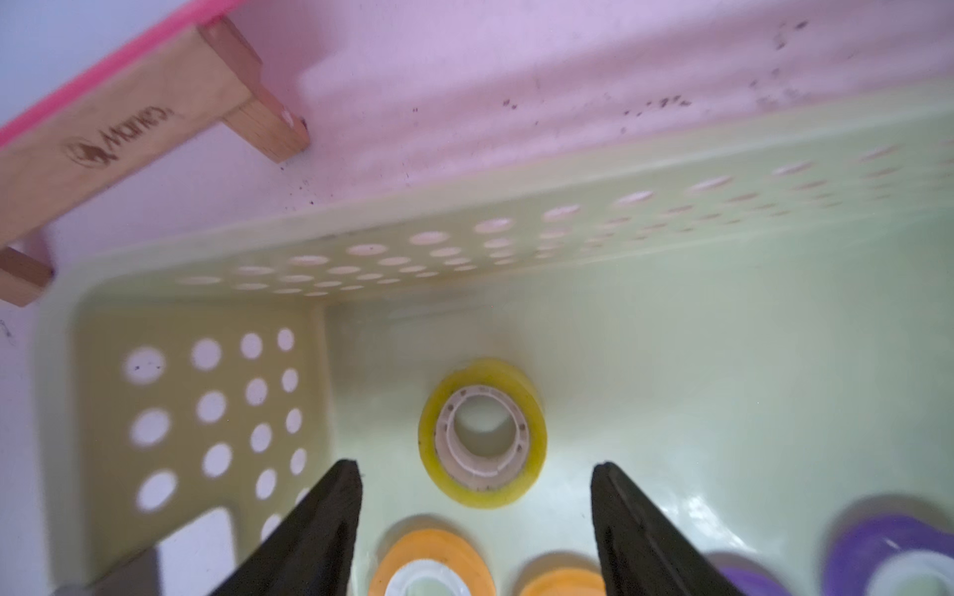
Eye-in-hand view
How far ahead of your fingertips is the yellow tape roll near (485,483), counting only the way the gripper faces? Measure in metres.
roughly 0.019 metres

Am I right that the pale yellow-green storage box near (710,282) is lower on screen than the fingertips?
nope

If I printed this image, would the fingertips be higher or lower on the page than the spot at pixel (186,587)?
higher

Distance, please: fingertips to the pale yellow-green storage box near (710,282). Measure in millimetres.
roughly 111 millimetres

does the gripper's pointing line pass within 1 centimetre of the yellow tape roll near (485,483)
nope

